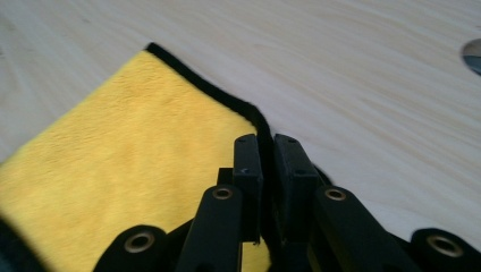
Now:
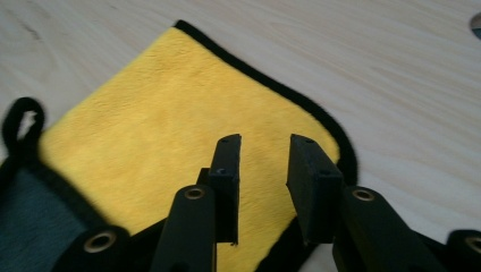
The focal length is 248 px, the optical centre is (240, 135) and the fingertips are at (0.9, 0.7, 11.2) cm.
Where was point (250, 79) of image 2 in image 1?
[225, 109]
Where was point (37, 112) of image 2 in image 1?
out of view
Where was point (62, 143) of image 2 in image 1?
[12, 184]
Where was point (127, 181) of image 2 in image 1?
[87, 232]
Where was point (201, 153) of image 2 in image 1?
[169, 198]
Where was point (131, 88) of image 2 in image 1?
[95, 119]
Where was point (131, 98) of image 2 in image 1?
[95, 129]
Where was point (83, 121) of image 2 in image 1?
[38, 157]
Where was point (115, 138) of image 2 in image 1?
[75, 178]
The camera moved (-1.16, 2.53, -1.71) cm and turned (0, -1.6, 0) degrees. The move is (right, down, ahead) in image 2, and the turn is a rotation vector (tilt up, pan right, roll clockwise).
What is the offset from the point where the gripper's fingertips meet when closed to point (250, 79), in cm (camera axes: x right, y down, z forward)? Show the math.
Same point in image 1: (225, 109)
Lens distortion: small
With the camera's turn undone = (225, 109) rotated by (0, 1.6, 0) degrees = (232, 109)
Parallax in y = 109 − 79 = 30 px
Pixels from centre = 109 − 135 = -26 px
Depth = (focal length × move down − pixels from centre × move ahead) / parallax = (248 × 2.53 − (-26) × (-1.71)) / 30 = (627.44 − 44.46) / 30 = 582.98 / 30 = 19.4 cm
Right of the camera = (x − centre x) × depth / focal length = (250 − 240) × 19.4 / 248 = 0.8 cm
Down from the camera = (y − centre y) × depth / focal length = (79 − 135) × 19.4 / 248 = -4.4 cm
Offset = (right, down, depth) − fingertips = (0.8, -4.4, 19.4) − (0.9, 0.7, 11.2) = (-0.1, -5.1, 8.2) cm
If I closed now, would that point be between the fingertips? no
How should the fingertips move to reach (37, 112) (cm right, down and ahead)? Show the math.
Same point in image 1: out of view, so can't triangulate
Depth ≈ 17.2 cm
Right of the camera ≈ -14.3 cm
Down from the camera ≈ -1.6 cm
Offset = (right, down, depth) − fingertips = (-14.3, -1.6, 17.2) − (0.9, 0.7, 11.2) = (-15.2, -2.3, 6.0) cm
If I closed now, would that point be between the fingertips? no
